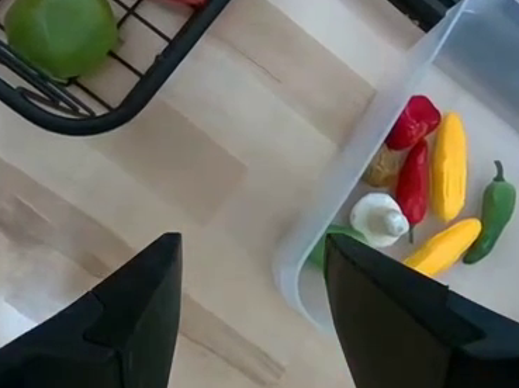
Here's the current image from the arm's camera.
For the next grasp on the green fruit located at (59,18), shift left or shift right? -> Left
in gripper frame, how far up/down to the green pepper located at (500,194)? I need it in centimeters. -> 4.7 centimeters down
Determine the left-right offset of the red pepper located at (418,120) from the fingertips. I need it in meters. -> 0.099 meters to the right
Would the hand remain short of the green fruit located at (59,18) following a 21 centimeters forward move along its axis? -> No
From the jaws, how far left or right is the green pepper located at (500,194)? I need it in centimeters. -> 15.4 centimeters to the right
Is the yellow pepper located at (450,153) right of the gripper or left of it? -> Right
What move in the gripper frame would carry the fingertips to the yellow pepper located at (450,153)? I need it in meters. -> 0.122 meters to the right; 0.023 meters down; 0.156 meters forward
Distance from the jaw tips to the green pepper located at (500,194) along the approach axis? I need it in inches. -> Roughly 6.0 inches
